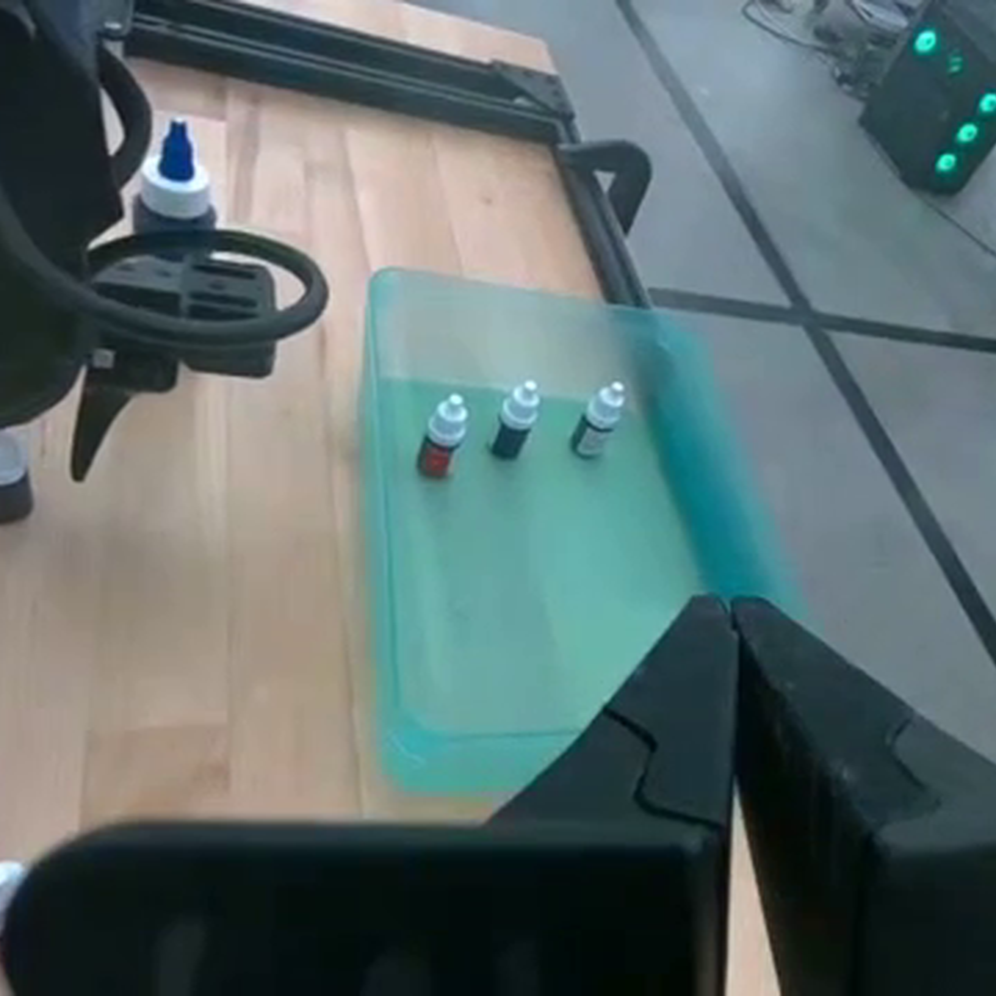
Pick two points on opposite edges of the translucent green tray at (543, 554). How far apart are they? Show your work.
Real size ~ 19.3 cm
Edge pixels: (369, 535), (758, 509)
Size in pixels = sqrt((758 - 369)**2 + (535 - 509)**2) = 390 px
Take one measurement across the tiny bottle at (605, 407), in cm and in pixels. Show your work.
Real size ~ 4.8 cm
Edge pixels: (581, 456), (618, 381)
Size in pixels = sqrt((618 - 581)**2 + (456 - 381)**2) = 84 px
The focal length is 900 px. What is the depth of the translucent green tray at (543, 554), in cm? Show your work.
Depth = focal length * real size / size in pixels = 900 * 19.3 / 390 = 44.5 cm
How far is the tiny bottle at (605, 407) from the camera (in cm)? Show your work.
Depth = focal length * real size / size in pixels = 900 * 4.8 / 84 = 51.4 cm
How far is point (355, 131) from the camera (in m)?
0.639
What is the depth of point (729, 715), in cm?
7.4
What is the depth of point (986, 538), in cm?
216.1
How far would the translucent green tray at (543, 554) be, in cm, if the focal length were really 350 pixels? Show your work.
Depth = focal length * real size / size in pixels = 350 * 19.3 / 390 = 17.3 cm
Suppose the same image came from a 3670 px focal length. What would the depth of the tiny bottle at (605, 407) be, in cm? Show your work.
Depth = focal length * real size / size in pixels = 3670 * 4.8 / 84 = 209.7 cm
